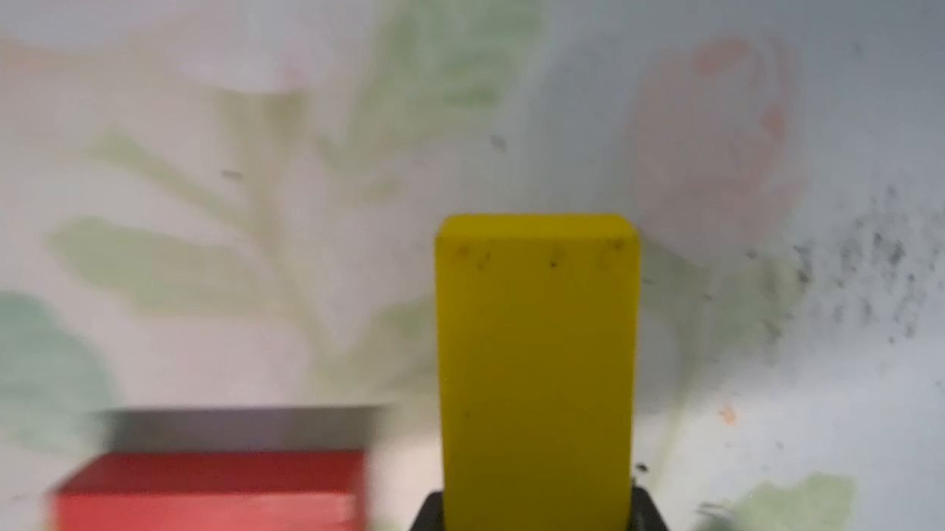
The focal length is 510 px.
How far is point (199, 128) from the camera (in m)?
0.111
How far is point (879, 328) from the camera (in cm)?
12.6
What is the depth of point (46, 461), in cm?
11.9
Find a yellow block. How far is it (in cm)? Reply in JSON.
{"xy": [538, 279], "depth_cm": 7.3}
